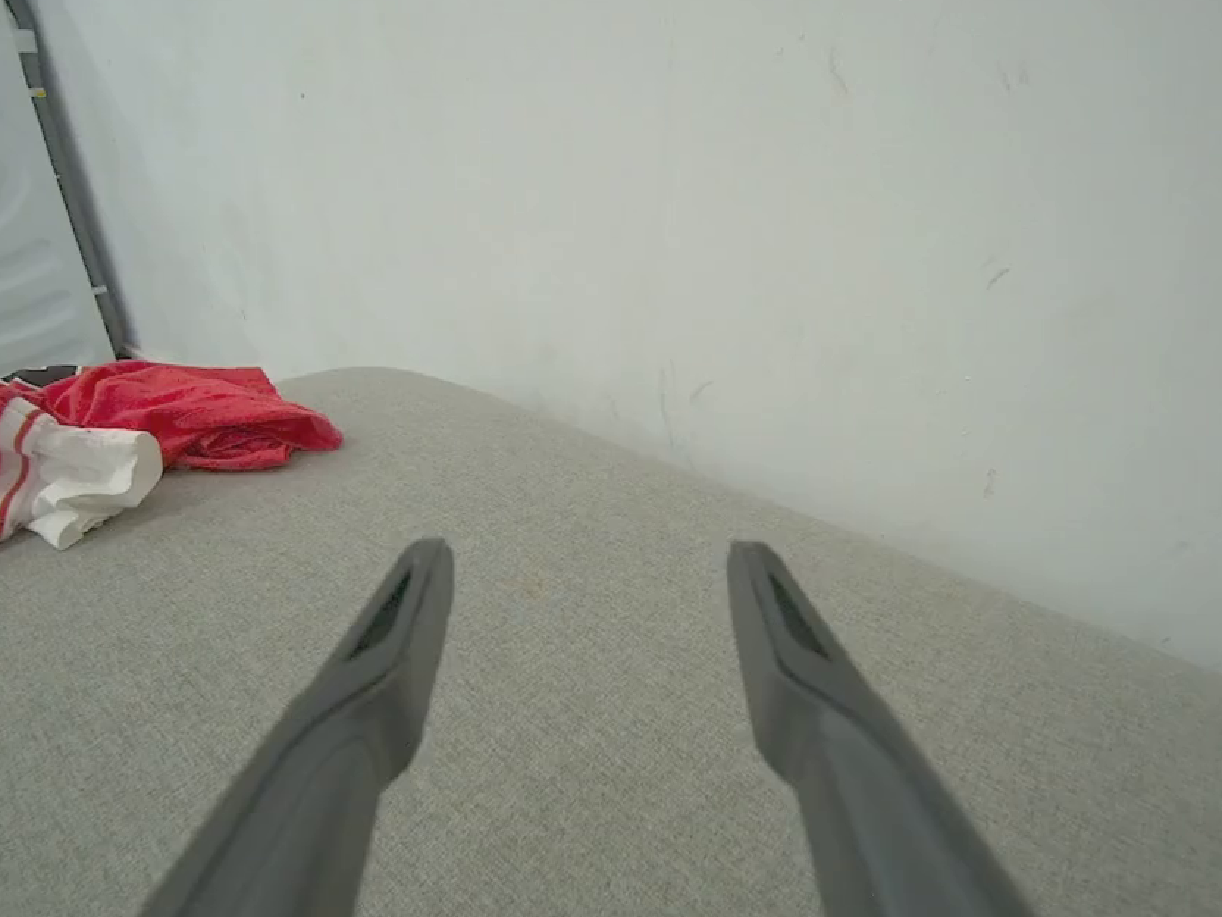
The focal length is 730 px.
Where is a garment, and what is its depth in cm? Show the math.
Pixel: (46, 451)
Opposite edges: (3, 381), (46, 540)
Apparent size = sqrt((46 - 3)**2 + (540 - 381)**2) = 165 px
Real size ~ 8.3 cm
Distance from the camera = focal length * real size / apparent size = 730 * 8.3 / 165 = 36.7 cm
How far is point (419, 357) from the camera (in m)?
0.865
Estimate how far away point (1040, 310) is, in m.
0.407
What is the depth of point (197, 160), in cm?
107.5
